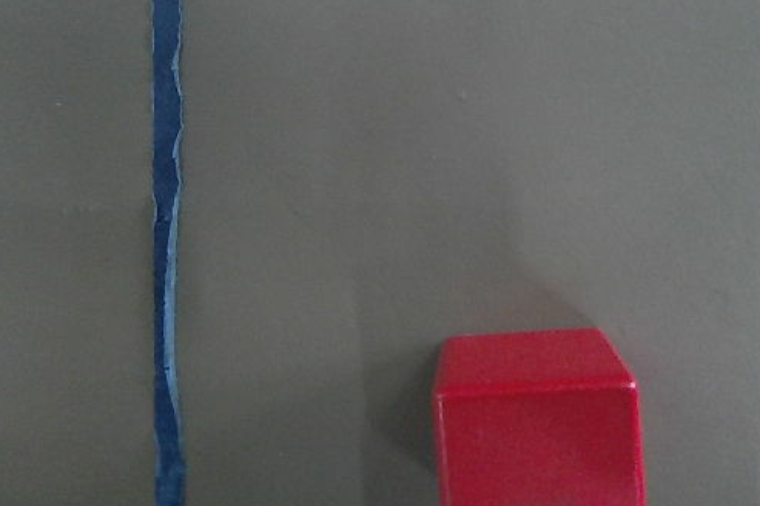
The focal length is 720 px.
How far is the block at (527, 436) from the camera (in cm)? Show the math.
Actual span ≈ 4.8 cm
Endpoints: (437, 441), (642, 431)
Span in pixels = √((642 − 437)² + (441 − 431)²) = 205 px
Distance from the camera = focal length × actual span / span in pixels = 720 × 4.8 / 205 = 16.9 cm
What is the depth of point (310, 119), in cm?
22.0
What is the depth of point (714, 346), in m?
0.221
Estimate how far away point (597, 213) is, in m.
0.220
